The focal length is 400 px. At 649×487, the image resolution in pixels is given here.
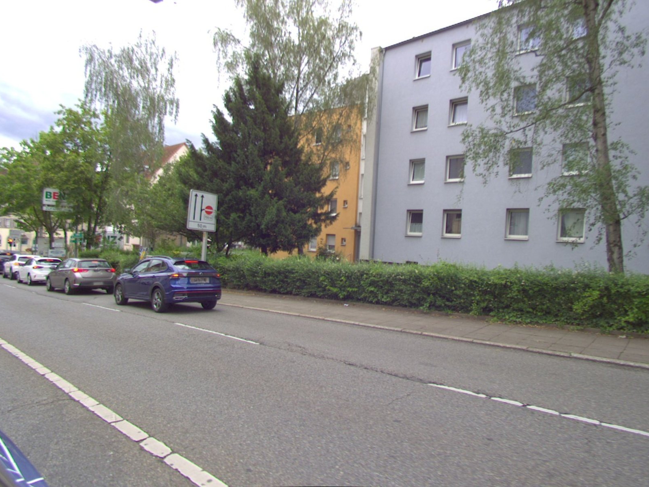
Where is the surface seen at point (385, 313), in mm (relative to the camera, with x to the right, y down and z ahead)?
(1712, 1918, 11411)

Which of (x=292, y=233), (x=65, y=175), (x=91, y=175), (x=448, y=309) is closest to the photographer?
(x=448, y=309)

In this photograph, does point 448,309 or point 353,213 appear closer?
point 448,309

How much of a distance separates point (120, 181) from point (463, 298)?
2904 cm

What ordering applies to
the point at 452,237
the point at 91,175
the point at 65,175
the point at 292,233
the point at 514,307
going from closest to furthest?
1. the point at 514,307
2. the point at 292,233
3. the point at 452,237
4. the point at 91,175
5. the point at 65,175

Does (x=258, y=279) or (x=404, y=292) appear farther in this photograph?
(x=258, y=279)

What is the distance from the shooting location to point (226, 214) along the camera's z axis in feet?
59.1

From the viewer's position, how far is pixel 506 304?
964 cm

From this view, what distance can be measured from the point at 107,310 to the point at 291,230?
7.46 metres

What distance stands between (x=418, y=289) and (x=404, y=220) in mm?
11423

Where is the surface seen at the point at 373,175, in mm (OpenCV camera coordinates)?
(2829, -3834, 23426)

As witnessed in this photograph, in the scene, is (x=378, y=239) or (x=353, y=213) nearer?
(x=378, y=239)

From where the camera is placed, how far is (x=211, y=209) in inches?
688

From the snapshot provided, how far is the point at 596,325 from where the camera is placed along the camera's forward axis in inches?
331

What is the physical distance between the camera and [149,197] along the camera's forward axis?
73.3ft

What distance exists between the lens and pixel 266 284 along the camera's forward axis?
15.0m

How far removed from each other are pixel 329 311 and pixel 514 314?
495cm

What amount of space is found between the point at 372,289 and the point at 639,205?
6.72m

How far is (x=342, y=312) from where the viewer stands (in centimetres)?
1179

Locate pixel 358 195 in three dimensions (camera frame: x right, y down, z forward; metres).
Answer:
(2.50, -3.37, 29.37)

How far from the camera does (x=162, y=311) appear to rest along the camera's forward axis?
10.7 meters

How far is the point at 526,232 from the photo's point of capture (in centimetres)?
1829

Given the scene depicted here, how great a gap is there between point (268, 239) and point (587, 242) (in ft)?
44.0
